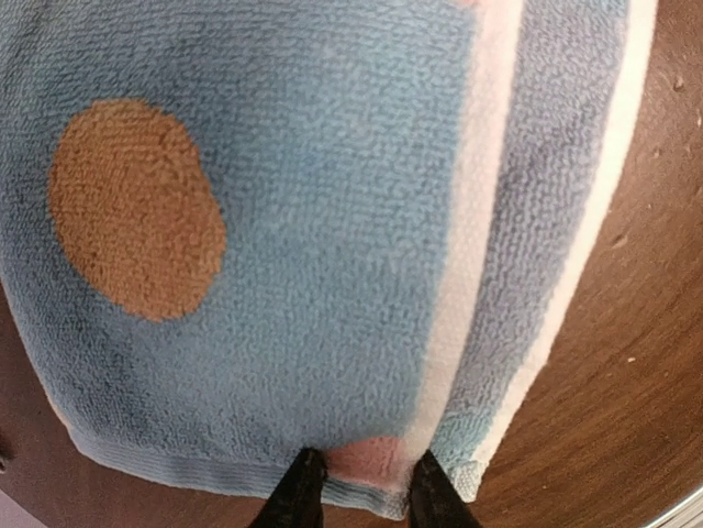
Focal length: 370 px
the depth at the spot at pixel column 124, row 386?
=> Estimated at 8.3 centimetres.
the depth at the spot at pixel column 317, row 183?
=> Estimated at 6.0 centimetres.
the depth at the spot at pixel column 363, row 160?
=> Estimated at 5.8 centimetres.
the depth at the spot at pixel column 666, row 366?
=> Estimated at 7.7 centimetres.
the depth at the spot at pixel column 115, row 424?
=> Estimated at 8.8 centimetres.
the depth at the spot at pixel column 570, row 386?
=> Estimated at 8.2 centimetres.
